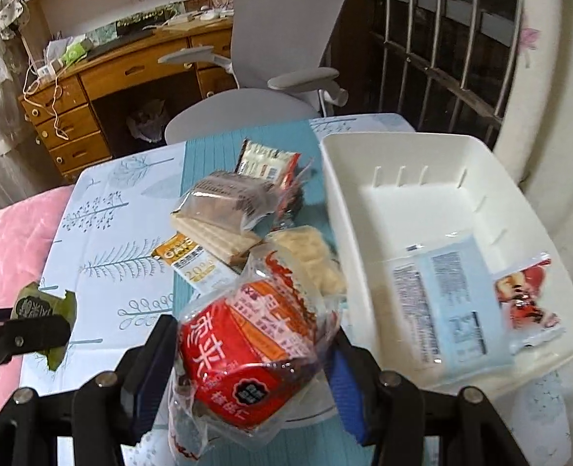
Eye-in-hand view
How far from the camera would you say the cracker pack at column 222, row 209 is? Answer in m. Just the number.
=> 0.332
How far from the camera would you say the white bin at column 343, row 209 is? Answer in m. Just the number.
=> 0.267
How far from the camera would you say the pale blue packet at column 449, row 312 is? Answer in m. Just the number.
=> 0.245
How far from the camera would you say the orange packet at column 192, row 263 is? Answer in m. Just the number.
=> 0.319
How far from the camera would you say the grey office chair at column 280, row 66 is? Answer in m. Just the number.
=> 0.868
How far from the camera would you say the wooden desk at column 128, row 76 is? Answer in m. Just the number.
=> 0.981
